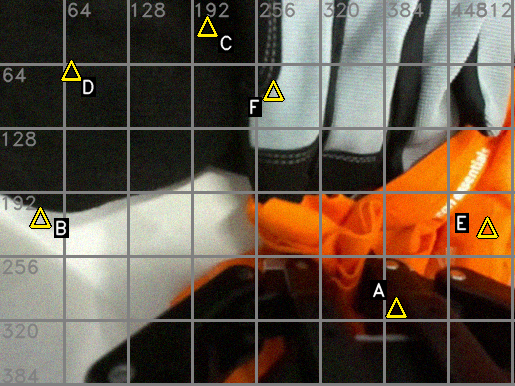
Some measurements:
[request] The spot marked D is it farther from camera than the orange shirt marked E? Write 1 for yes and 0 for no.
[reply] 0
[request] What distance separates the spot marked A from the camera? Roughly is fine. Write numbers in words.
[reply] Ten centimetres.
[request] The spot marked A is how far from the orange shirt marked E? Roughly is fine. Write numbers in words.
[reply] Seven centimetres.
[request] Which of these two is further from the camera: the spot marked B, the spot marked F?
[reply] The spot marked B.
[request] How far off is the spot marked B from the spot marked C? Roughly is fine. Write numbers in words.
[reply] Ten centimetres.
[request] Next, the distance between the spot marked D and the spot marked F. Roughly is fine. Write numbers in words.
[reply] Six centimetres.
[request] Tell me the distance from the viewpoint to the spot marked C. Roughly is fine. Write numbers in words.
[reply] Thirteen centimetres.
